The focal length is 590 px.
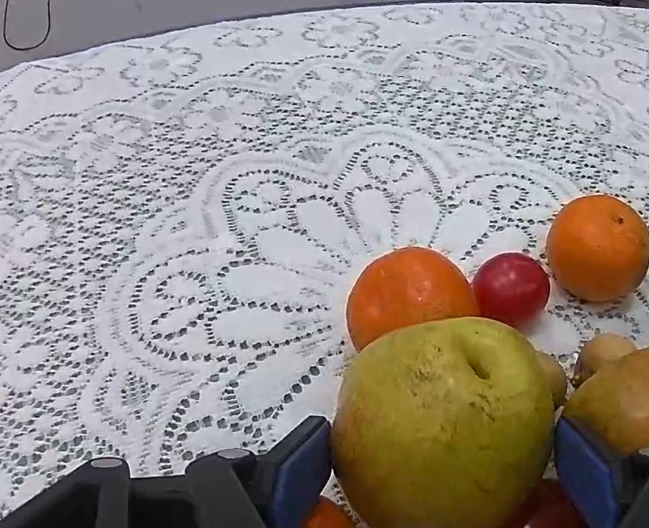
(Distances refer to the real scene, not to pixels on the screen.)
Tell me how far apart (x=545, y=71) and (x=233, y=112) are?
22.6 cm

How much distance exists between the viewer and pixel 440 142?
0.322 m

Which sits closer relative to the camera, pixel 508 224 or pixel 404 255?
pixel 404 255

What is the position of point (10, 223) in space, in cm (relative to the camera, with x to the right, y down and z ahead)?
(-17.1, -2.2, 28.2)

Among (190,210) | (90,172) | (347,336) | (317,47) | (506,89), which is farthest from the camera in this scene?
(317,47)

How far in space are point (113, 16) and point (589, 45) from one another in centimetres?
125.0

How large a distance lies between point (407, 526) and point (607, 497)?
5.1cm

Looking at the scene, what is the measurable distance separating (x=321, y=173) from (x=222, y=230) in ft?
0.203

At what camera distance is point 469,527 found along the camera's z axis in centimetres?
12.4

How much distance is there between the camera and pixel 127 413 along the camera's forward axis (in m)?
0.205

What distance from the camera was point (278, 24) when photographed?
442mm

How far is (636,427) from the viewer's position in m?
0.136

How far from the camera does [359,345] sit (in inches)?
7.90

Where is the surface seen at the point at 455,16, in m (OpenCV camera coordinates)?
(0.103, -0.212, 0.458)

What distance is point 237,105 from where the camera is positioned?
13.89 inches

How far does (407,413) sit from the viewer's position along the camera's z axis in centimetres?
12.5

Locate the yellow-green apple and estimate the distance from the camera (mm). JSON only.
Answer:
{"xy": [444, 431], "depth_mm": 121}

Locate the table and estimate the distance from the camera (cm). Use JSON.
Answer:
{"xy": [48, 204], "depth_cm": 29.3}

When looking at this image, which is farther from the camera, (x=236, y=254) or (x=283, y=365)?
(x=236, y=254)
